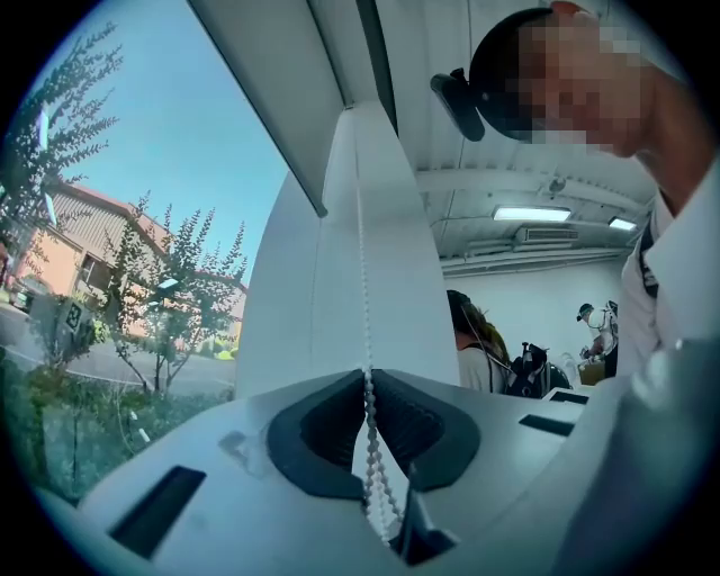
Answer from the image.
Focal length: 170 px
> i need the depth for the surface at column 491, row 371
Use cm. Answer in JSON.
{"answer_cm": 44.2}
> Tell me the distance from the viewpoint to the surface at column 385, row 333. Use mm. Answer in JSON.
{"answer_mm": 227}
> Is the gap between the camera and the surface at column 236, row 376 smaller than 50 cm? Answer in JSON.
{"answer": true}
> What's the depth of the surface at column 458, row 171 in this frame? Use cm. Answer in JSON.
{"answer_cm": 119.1}
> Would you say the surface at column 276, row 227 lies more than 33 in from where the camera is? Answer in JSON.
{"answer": false}
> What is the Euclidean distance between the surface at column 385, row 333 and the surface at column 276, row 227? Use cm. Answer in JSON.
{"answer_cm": 33.4}
